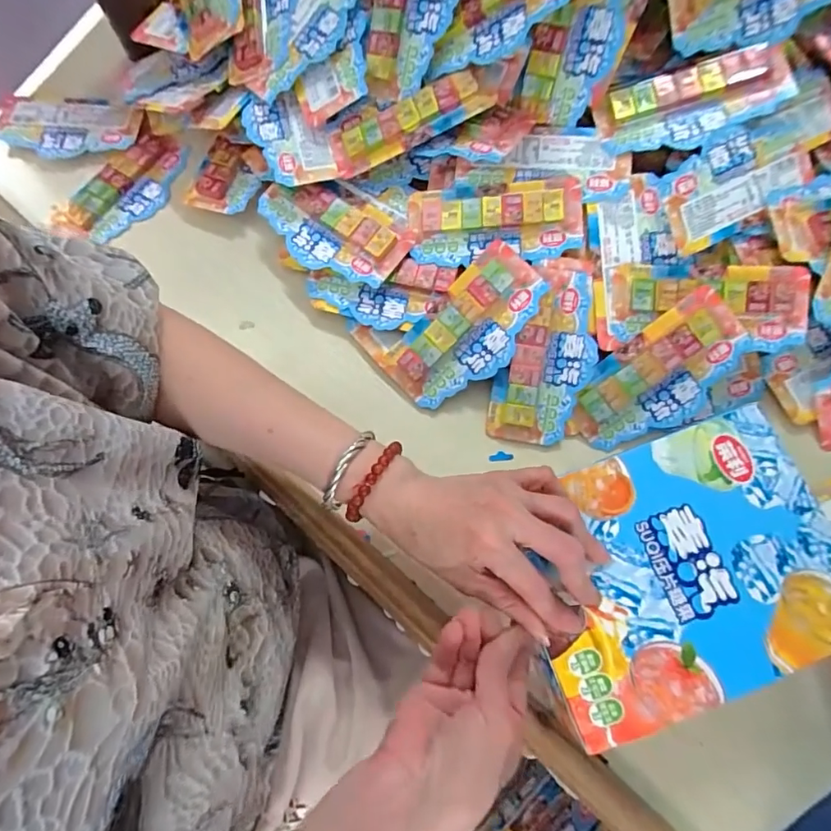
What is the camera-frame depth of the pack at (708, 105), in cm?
40.3
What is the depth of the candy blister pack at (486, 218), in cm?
42.5
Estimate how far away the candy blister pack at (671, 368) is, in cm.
40.6
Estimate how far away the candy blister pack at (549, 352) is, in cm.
41.5
